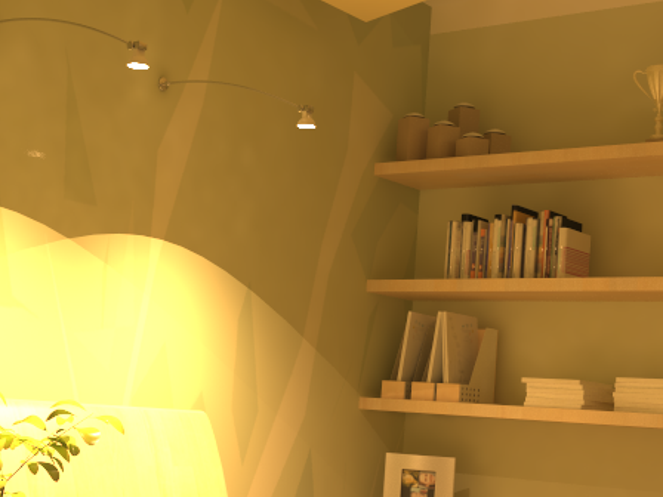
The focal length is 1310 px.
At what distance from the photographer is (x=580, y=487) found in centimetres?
426

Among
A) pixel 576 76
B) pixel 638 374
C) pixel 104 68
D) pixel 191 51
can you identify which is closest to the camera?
pixel 104 68

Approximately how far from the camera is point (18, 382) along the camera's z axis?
10.5 feet

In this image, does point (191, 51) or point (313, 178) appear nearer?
point (191, 51)

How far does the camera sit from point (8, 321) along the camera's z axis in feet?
10.5

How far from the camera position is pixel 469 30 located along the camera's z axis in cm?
476

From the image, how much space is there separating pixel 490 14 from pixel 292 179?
41.8 inches

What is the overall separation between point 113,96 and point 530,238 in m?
1.46

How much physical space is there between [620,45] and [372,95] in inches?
32.4

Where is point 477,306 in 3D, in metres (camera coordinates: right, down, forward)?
(0.50, 0.20, 4.58)

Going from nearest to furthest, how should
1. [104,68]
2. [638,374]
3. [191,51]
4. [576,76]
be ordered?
[104,68], [191,51], [638,374], [576,76]

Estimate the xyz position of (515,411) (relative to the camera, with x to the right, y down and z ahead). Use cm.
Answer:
(57, 51, 410)

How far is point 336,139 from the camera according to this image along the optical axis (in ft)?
14.3

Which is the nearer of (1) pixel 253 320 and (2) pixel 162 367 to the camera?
(2) pixel 162 367

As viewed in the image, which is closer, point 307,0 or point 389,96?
point 307,0

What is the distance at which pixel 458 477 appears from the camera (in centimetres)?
452

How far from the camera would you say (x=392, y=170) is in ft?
14.8

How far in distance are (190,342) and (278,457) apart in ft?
1.85

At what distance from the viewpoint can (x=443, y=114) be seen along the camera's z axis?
15.7 feet

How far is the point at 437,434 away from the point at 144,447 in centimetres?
147

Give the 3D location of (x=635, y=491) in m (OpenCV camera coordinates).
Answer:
(0.96, 0.77, 4.16)

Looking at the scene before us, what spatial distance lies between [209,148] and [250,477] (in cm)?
100

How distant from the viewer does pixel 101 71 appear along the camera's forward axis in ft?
11.4
